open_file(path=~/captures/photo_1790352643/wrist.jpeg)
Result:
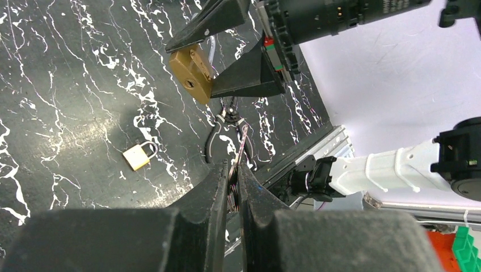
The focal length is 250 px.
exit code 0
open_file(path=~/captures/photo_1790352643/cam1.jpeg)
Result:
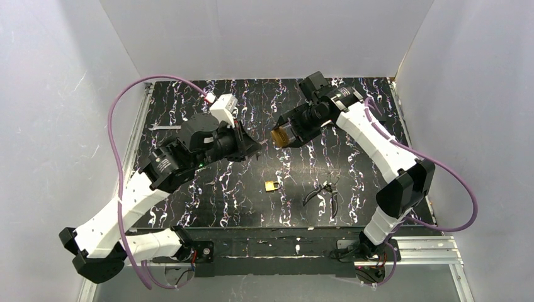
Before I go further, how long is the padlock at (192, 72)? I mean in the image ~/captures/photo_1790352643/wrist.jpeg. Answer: 54 mm
